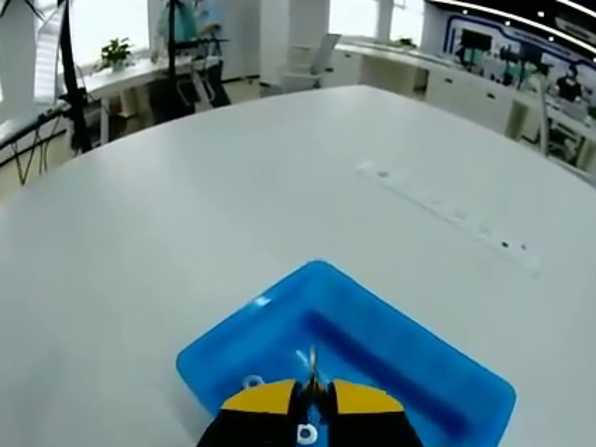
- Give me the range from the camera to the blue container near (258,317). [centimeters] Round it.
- 18cm.
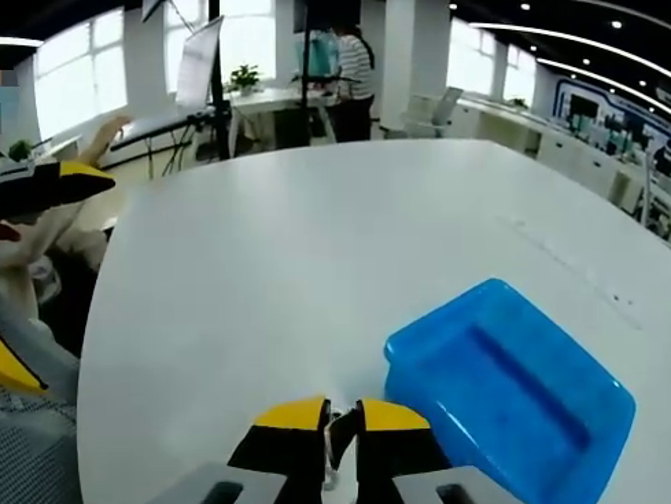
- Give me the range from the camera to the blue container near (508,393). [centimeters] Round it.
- 17cm.
